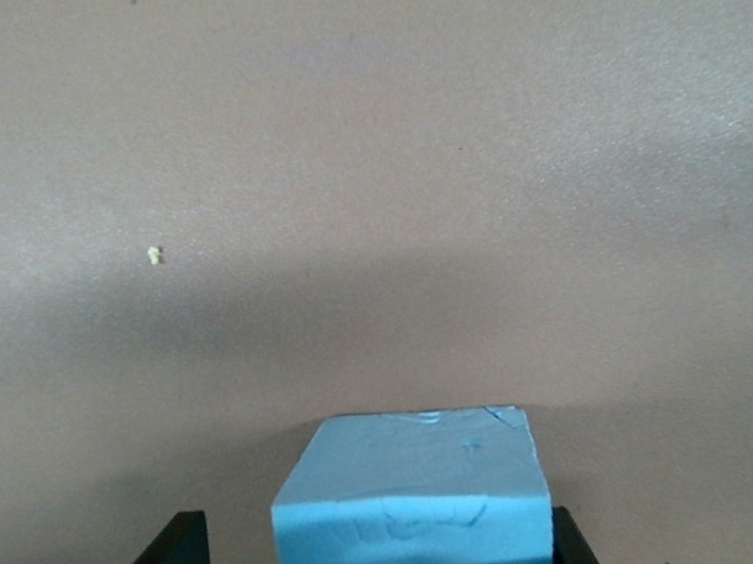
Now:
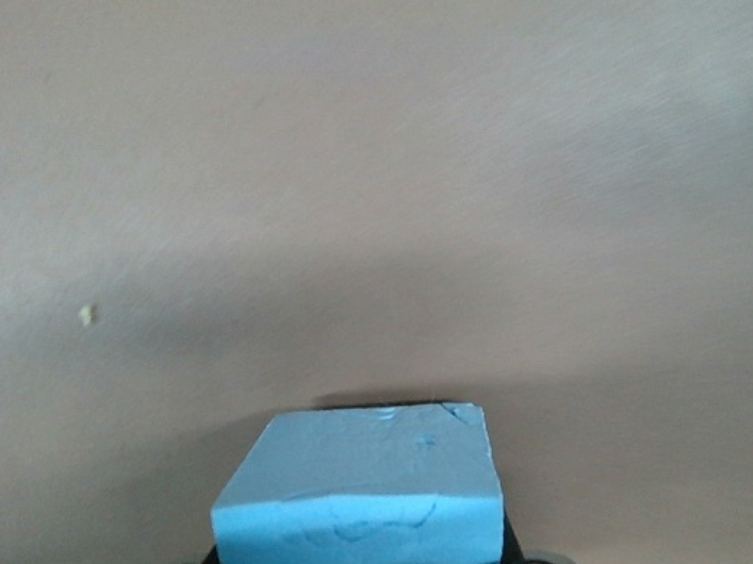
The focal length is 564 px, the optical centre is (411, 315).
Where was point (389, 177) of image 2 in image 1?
[486, 122]
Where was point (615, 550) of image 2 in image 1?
[698, 540]
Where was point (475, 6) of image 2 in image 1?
out of view
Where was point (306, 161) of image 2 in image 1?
[399, 101]
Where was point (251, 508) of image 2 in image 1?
moved
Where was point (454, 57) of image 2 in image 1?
out of view
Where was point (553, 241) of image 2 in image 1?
[657, 200]
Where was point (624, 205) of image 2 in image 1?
[738, 164]
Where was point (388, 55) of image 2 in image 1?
out of view
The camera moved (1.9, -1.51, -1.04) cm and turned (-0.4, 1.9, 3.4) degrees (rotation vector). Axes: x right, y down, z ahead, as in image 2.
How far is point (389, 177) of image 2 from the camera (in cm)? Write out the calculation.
Same point in image 1: (486, 122)
Lens distortion: small
Without the rotation = (486, 122) rotated by (0.4, -1.9, -3.4) degrees = (456, 115)
Disparity in x = 456 − 389 = 67 px
Pixels from centre = 456 − 411 = 45 px
Depth = (focal length × move right − pixels from centre × move ahead) ÷ disparity = (564 × 1.9 − 45 × (-1.04)) ÷ 67 = (1071.6 − (-46.8)) ÷ 67 = 1118.4 ÷ 67 = 16.7 cm
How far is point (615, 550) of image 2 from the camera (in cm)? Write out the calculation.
Same point in image 1: (698, 540)
Lens distortion: small
Without the rotation = (698, 540) rotated by (0.4, -1.9, -3.4) degrees = (687, 515)
Disparity in x = 687 − 615 = 72 px
Pixels from centre = 687 − 411 = 276 px
Depth = (focal length × move right − pixels from centre × move ahead) ÷ disparity = (564 × 1.9 − 276 × (-1.04)) ÷ 72 = (1071.6 − (-287.04)) ÷ 72 = 1358.64 ÷ 72 = 18.9 cm
